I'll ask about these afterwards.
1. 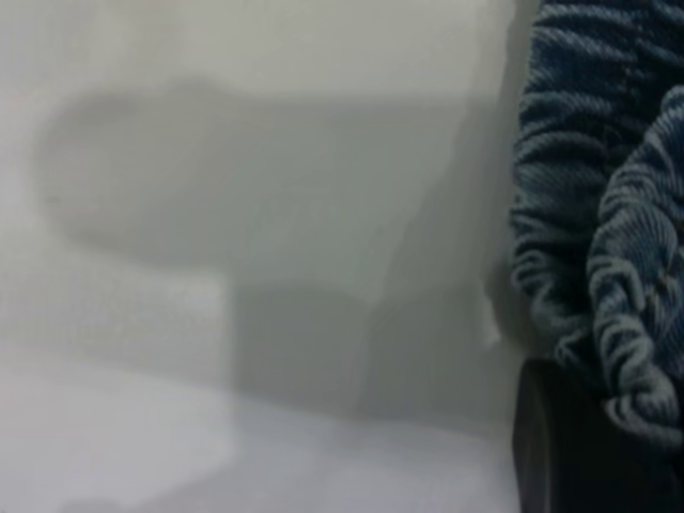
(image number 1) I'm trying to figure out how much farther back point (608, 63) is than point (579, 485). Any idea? Relative to point (579, 485), point (608, 63) is further back by 4 centimetres.
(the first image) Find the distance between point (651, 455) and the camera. Point (651, 455) appears at a camera distance of 9 centimetres.
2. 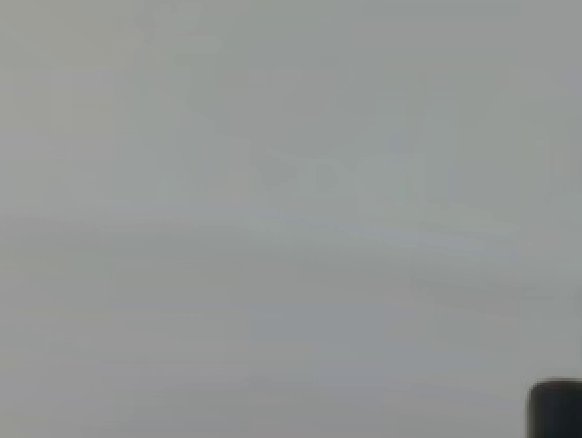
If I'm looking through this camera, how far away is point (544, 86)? The camera depth at point (544, 86) is 58 centimetres.
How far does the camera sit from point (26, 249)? The camera is separated from point (26, 249) by 52 centimetres.
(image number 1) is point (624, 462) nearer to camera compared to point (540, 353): yes
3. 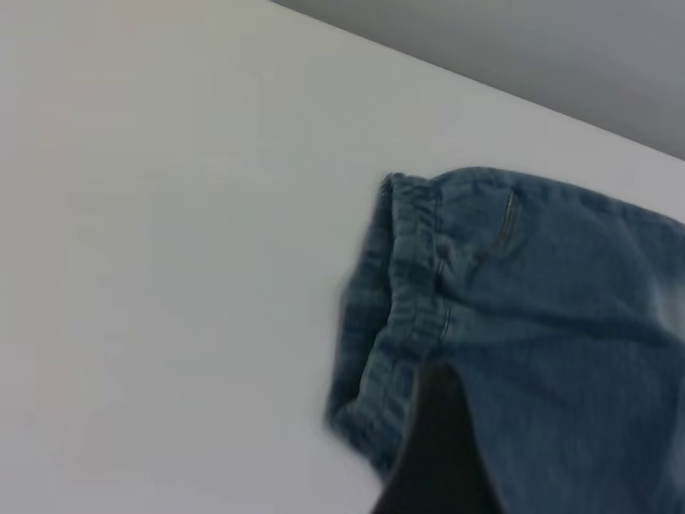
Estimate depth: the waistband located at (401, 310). The range from the camera to the waistband located at (401, 310) is 51 centimetres.
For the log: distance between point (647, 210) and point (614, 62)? A straight line from point (647, 210) to point (614, 62) would be 18 centimetres long.
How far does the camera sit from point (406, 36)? From the viewpoint of this photo, point (406, 36) is 76 centimetres away.
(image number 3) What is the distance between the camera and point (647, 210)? The z-distance from the camera to point (647, 210) is 67 centimetres.
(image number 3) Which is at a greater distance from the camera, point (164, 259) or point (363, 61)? Of point (164, 259) and point (363, 61), the one with the larger depth is point (363, 61).
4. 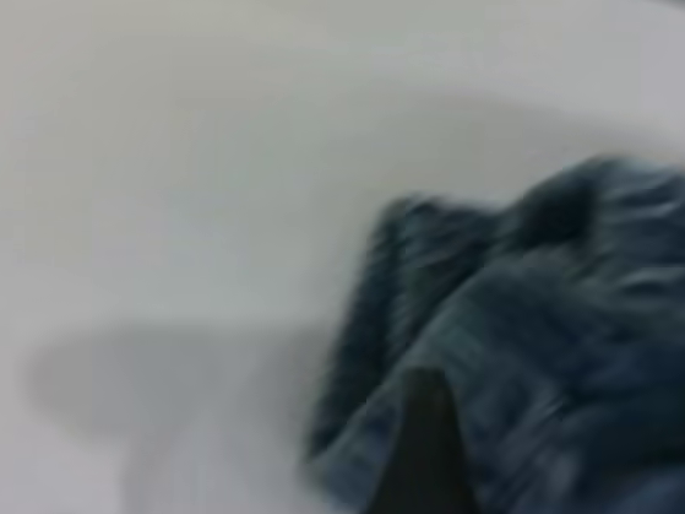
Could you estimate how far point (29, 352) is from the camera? Looking through the camera, point (29, 352) is about 23 centimetres away.
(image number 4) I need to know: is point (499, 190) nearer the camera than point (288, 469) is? no
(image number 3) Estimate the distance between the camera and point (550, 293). The camera is separated from point (550, 293) by 58 centimetres.
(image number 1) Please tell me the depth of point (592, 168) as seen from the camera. Point (592, 168) lies at roughly 13 centimetres from the camera.
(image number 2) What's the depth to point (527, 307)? From where the picture was taken, point (527, 307) is about 51 centimetres away.
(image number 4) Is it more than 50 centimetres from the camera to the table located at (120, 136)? no
